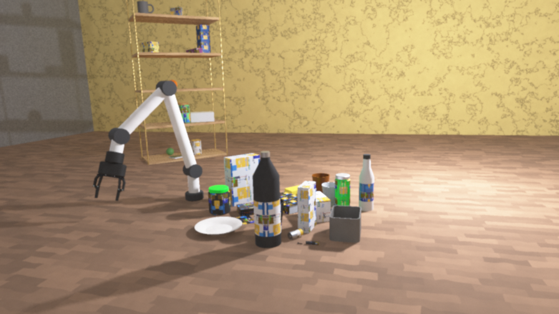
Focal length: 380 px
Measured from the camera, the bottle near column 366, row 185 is 1.53 meters away.
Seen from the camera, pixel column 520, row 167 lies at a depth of 2.21 meters.
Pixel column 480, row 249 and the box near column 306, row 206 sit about 0.56 meters from each other.
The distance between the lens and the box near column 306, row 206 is 1.32 meters.
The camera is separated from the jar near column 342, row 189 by 1.54 meters.
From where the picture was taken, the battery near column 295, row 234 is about 1.29 meters away.
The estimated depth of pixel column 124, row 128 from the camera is 1.55 meters.
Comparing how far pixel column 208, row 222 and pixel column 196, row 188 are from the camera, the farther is pixel column 196, row 188.
